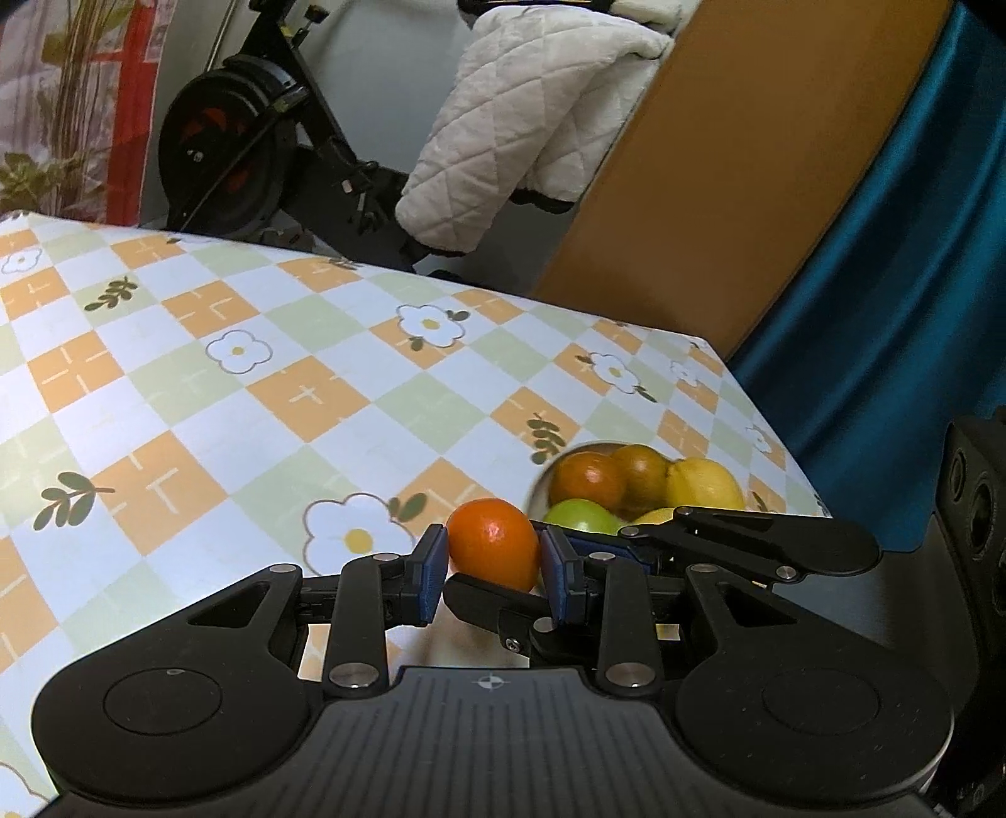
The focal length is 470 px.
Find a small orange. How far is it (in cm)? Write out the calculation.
Location: (588, 476)
Edges: (552, 476), (626, 484)
Size in the image = √((626 - 552)² + (484 - 476)²) = 74 px
True size ≈ 4.3 cm
Distance = focal length × true size / size in the image = 470 × 4.3 / 74 = 27.3 cm
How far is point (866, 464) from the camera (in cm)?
48.4
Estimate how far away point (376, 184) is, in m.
0.759
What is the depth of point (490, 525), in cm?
15.6
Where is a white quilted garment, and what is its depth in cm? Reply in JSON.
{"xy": [550, 84], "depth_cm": 56.3}
